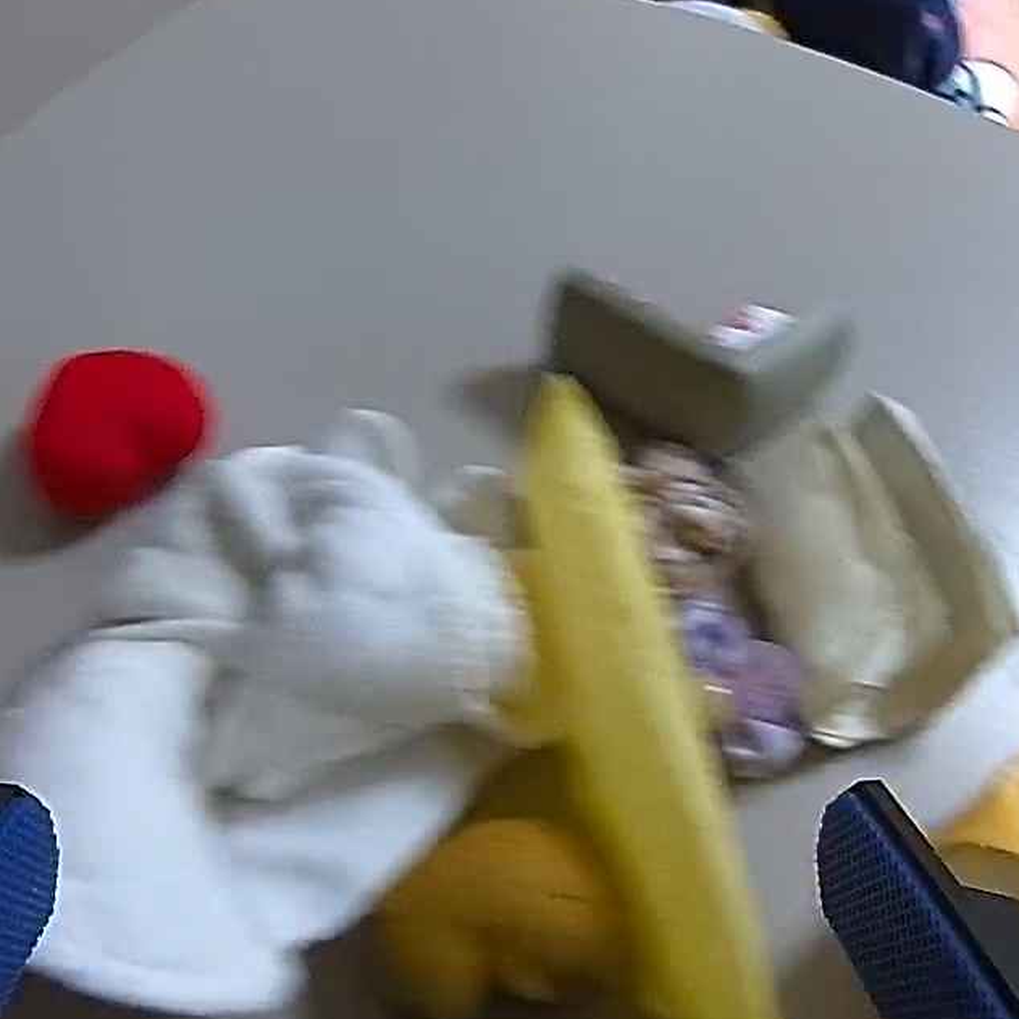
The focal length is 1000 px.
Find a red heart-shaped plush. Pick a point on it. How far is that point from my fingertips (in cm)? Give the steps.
Where the fingertips would meet: at (443, 810), depth ~ 13.1 cm
Red heart-shaped plush: at (118, 419), depth ~ 22.8 cm
Ahead = object depth - fingertip depth = 22.8 - 13.1 = 9.7 cm
Right of the fingertips ~ -7.8 cm
Down from the fingertips ~ -6.6 cm
Total distance = sqrt(ahead**2 + right**2 + down**2) = sqrt(9.7**2 + (-7.8)**2 + (-6.6)**2) = 14.1 cm
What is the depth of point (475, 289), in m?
0.292
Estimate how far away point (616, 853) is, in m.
0.167
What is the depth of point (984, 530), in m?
0.247
